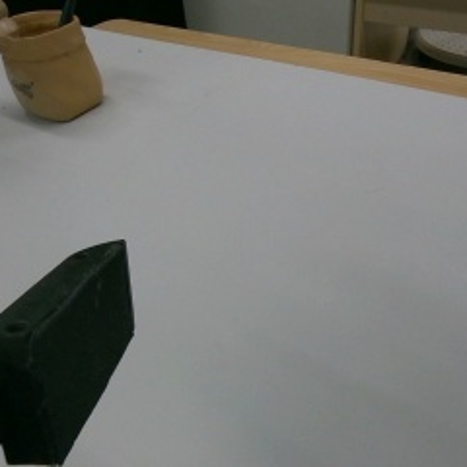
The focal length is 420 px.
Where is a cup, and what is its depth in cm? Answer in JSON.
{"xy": [53, 76], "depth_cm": 36.3}
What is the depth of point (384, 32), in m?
1.596
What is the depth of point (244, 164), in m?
0.321
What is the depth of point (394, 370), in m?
0.192
